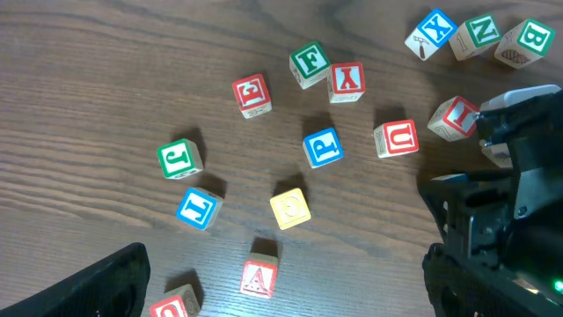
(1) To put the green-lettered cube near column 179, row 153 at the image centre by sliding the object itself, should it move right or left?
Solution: right
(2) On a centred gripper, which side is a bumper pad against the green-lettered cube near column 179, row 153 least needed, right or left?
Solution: right
